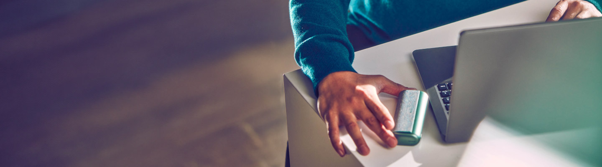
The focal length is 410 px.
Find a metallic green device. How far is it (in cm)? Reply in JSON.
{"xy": [410, 116], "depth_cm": 70.1}
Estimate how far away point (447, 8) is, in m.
1.042
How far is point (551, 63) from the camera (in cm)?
57.4
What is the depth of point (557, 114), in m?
0.653
